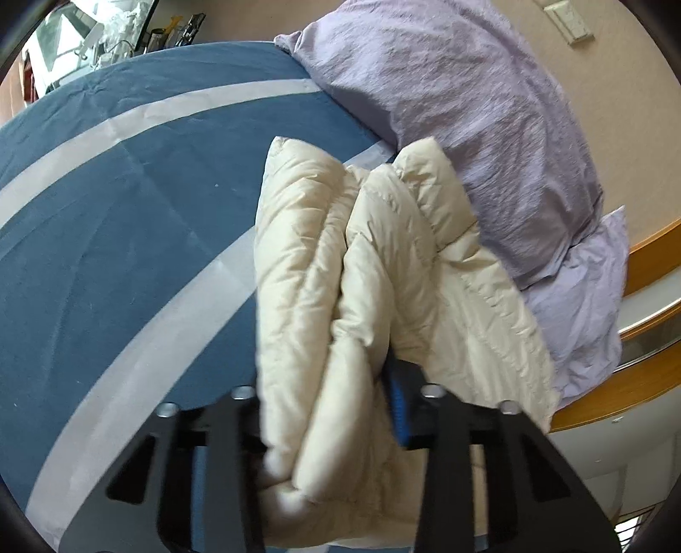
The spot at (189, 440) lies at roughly 2.5in from the camera.
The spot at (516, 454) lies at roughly 1.9in from the camera.
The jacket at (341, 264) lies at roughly 4.7in from the camera.
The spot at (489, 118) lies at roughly 9.8in from the camera.
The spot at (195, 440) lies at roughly 2.5in from the camera.
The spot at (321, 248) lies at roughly 4.6in from the camera.
